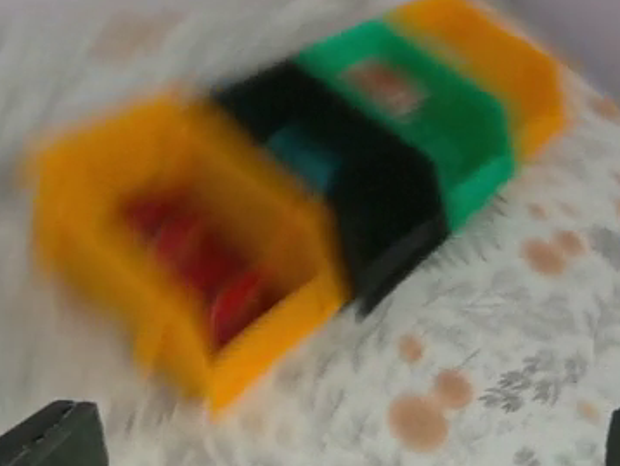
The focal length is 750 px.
From the lens, the orange bin @ column 170, row 148 is about 50 cm away.
Edge to edge, the orange bin @ column 170, row 148 spans 13 cm.
A ruler laid along the orange bin @ column 170, row 148 would read about 19 cm.
